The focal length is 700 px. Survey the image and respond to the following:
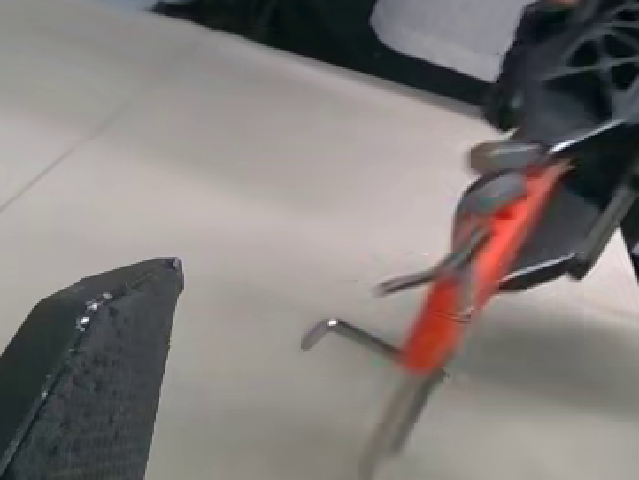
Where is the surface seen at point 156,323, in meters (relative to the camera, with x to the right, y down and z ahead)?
(-0.021, 0.011, 0.094)

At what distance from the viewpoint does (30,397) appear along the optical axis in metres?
0.065

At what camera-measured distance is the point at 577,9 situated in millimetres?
167

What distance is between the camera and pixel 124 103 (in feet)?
1.721

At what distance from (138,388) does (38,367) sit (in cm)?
2.0

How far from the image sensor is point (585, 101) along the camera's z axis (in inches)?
5.91

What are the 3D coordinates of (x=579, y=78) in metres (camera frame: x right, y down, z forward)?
(0.058, -0.036, 0.151)

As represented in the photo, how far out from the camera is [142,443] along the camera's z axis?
0.088 meters

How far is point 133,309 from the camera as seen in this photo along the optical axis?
0.085 meters

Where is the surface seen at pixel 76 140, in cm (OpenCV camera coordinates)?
(-15.7, -6.5, 46.2)

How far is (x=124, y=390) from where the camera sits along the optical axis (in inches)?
3.22

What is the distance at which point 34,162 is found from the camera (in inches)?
16.96

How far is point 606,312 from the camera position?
0.420m
